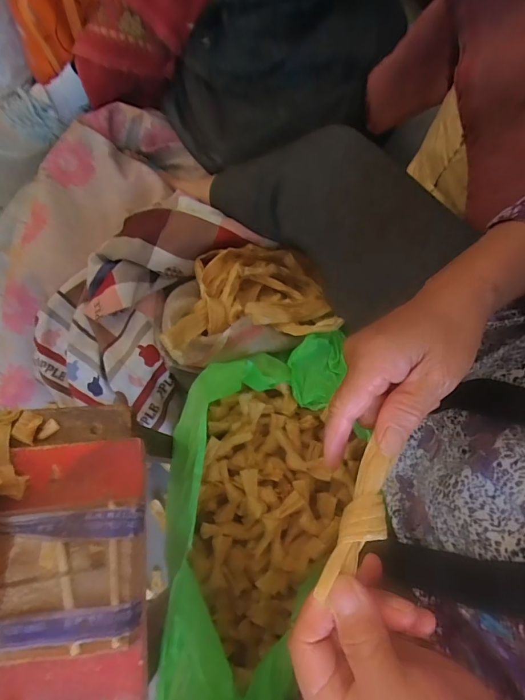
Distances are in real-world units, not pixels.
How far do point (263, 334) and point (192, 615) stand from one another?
0.332 meters

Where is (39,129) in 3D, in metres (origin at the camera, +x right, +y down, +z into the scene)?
(-0.445, -0.439, 0.824)

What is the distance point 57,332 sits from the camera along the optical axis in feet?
2.228

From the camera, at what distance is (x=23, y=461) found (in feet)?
0.987

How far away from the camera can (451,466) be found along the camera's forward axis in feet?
0.982

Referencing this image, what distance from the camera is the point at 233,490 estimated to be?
0.492 metres

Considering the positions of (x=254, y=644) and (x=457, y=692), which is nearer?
(x=457, y=692)

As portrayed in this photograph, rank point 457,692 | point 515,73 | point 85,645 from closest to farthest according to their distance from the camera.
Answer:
point 457,692, point 85,645, point 515,73

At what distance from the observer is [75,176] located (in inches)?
29.80

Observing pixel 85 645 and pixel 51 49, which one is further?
pixel 51 49

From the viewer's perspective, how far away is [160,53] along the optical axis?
0.815 meters

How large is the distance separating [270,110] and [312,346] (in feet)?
1.592

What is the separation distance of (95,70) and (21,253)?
382 millimetres

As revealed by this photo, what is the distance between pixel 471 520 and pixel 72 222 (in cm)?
74.0

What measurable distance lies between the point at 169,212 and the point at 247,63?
1.156 ft

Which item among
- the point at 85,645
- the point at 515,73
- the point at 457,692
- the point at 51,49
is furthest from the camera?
the point at 51,49

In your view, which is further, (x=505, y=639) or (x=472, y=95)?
(x=472, y=95)

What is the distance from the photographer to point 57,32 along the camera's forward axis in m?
0.803

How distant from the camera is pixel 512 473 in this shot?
0.837ft

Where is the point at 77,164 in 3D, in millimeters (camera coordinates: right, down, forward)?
(-340, -342, 759)

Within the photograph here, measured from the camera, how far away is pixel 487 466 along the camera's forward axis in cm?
26.8

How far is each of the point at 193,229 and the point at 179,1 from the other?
1.427ft

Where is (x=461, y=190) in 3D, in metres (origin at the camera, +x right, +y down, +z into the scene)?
(0.274, -0.219, 0.569)
